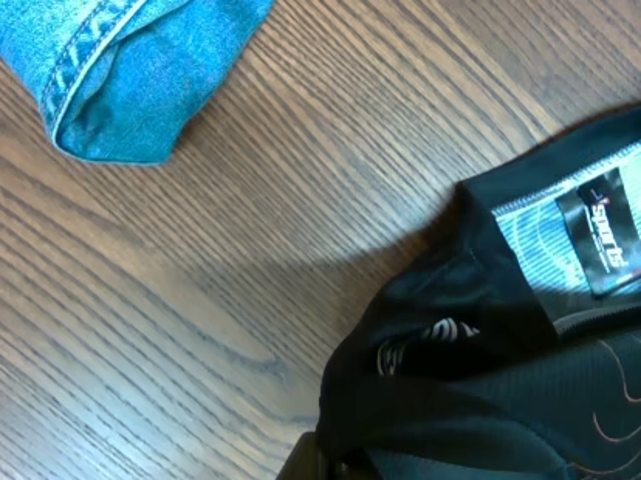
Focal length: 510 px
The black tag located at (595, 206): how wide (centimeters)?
2.8

